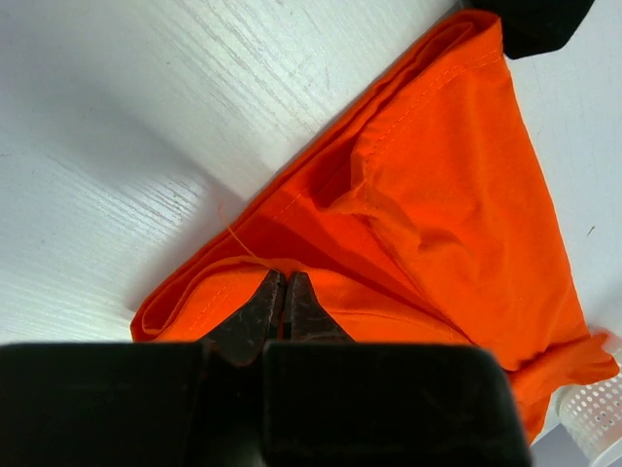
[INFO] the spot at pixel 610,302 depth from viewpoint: 45.3 cm
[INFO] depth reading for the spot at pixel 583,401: 57.6 cm
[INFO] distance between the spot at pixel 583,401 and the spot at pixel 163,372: 73.8 cm
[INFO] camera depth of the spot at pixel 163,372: 3.3 cm
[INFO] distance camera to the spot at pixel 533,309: 36.4 cm
